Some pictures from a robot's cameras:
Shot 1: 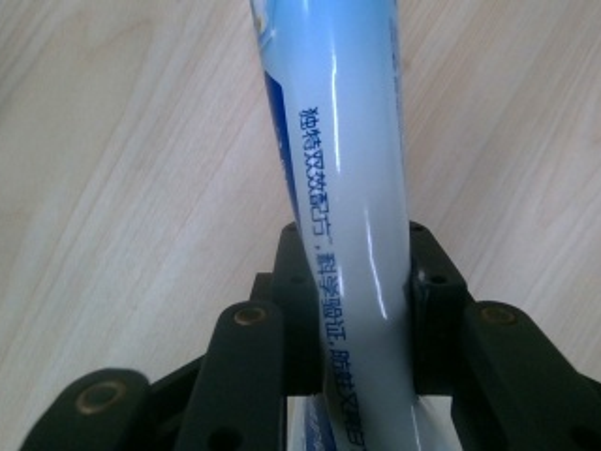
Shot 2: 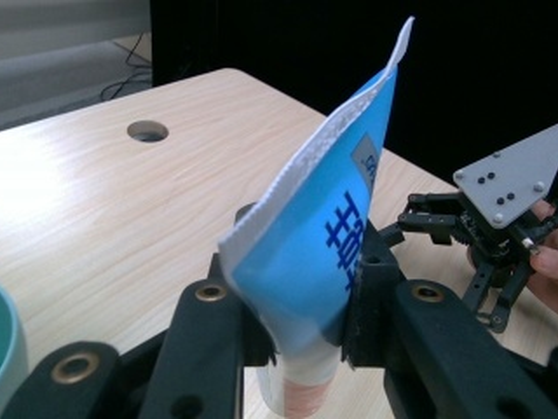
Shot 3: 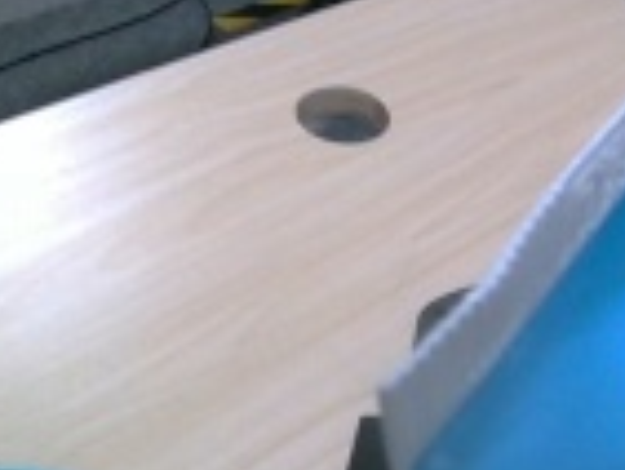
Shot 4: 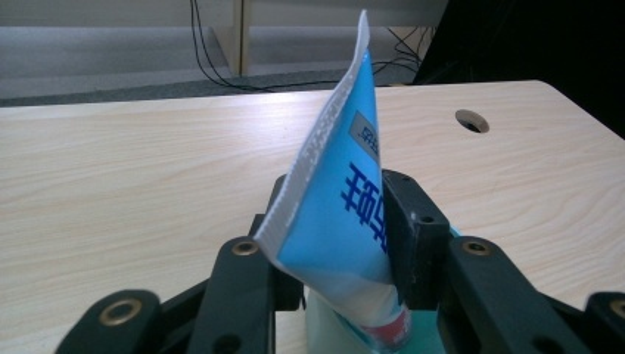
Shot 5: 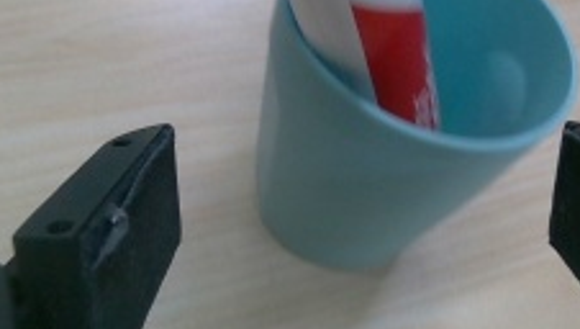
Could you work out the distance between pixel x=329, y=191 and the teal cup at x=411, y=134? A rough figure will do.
2 in.
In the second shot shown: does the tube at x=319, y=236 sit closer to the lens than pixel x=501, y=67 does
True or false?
True.
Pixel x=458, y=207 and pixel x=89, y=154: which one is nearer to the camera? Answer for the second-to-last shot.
Pixel x=89, y=154.
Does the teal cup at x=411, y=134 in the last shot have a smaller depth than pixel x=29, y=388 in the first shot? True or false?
True.
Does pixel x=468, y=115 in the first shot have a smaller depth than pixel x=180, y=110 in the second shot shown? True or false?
True.
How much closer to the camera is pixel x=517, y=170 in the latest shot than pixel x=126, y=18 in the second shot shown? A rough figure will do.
54 in.
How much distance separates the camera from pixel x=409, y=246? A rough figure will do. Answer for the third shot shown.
18 in.
